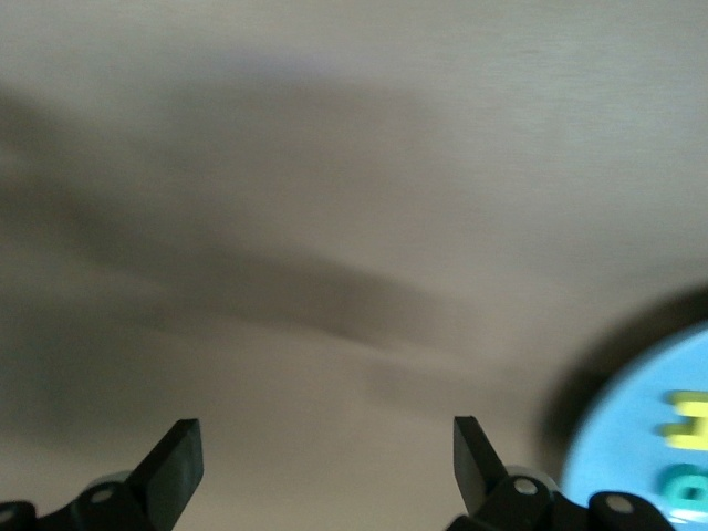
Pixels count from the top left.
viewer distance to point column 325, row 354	0.230 meters
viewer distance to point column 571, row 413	0.227 meters
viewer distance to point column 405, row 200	0.196 meters
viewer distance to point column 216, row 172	0.200 meters
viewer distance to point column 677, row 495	0.227 meters
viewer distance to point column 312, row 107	0.185 meters
